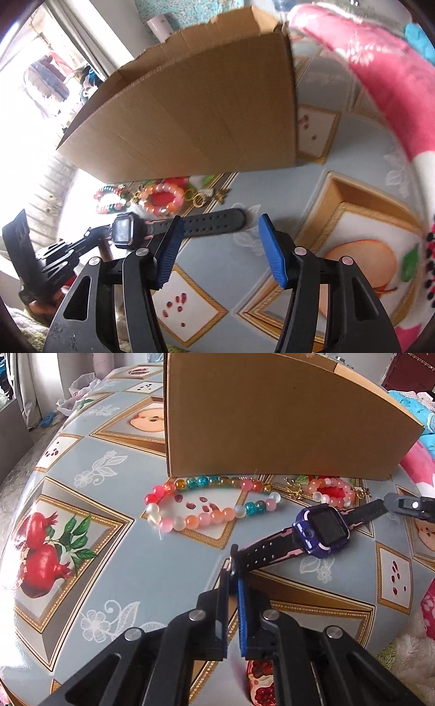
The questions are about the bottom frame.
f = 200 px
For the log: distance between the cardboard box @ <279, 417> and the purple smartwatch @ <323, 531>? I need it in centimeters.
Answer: ~9.0cm
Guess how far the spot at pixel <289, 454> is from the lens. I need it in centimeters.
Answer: ~16.4cm
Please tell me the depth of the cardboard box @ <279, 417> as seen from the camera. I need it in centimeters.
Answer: ~12.8cm
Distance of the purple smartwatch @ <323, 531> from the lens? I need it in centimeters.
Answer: ~13.1cm
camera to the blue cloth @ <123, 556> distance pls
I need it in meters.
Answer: ~0.129m
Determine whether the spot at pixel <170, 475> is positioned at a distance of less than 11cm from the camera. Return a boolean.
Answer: false
